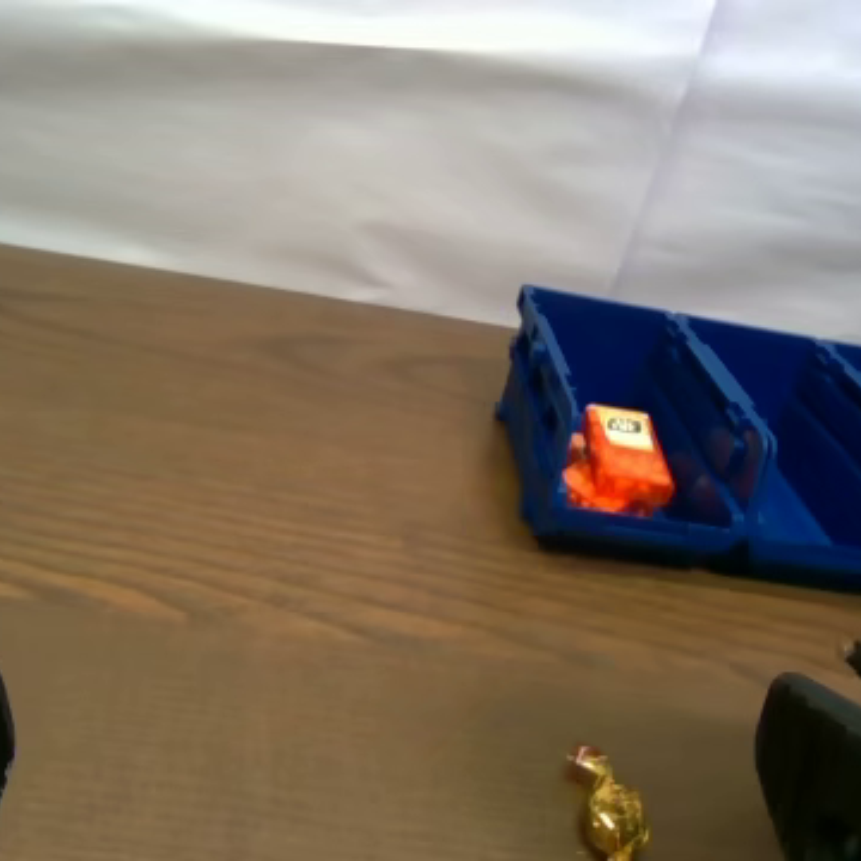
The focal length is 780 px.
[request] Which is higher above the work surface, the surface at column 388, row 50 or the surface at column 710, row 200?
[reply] surface at column 388, row 50
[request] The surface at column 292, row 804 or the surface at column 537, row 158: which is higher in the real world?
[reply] surface at column 537, row 158
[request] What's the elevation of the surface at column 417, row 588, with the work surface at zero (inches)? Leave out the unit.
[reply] 0.0
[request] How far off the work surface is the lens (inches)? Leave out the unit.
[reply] 9.7
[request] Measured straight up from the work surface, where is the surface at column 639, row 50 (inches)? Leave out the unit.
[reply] 8.5
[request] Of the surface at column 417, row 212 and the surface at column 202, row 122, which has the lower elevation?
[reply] surface at column 417, row 212
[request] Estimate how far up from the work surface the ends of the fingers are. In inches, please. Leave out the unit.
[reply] 6.5
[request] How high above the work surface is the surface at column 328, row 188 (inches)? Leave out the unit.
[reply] 3.4
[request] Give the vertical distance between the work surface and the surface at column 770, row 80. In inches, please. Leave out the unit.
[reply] 8.4
